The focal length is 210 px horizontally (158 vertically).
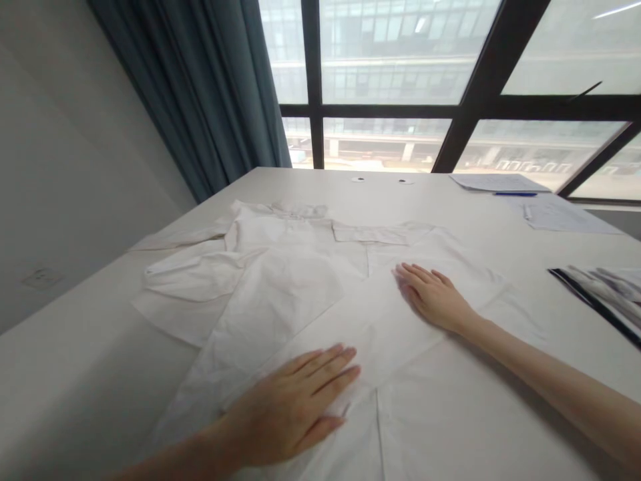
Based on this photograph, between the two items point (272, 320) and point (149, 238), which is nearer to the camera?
point (272, 320)

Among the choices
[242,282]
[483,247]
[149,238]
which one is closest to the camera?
[242,282]

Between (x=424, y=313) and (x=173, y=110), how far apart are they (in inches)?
59.87

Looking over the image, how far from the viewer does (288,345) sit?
30.1 centimetres

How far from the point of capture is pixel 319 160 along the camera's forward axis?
1.398 m

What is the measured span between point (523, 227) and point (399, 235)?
35.4 cm

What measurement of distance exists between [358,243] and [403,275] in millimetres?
152

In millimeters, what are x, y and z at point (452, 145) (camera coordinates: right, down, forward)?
(751, -717, 1140)

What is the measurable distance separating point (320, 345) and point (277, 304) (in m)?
0.109

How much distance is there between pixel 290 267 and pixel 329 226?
0.202 metres

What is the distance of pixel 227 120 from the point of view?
1.107 m

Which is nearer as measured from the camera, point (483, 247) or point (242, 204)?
point (483, 247)

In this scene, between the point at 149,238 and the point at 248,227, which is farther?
the point at 149,238

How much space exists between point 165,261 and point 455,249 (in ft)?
1.962

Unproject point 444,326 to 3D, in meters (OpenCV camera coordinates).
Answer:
(0.181, 0.168, 0.295)

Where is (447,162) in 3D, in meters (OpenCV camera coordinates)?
(0.768, -0.628, 1.220)

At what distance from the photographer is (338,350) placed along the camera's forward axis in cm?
28.6

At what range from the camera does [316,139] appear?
4.060 feet

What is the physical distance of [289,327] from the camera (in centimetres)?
32.3

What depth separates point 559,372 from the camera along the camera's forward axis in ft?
0.716

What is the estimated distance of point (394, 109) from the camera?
1153 mm

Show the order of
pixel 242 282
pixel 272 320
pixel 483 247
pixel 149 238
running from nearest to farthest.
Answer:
pixel 272 320, pixel 242 282, pixel 483 247, pixel 149 238

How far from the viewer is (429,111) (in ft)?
3.558
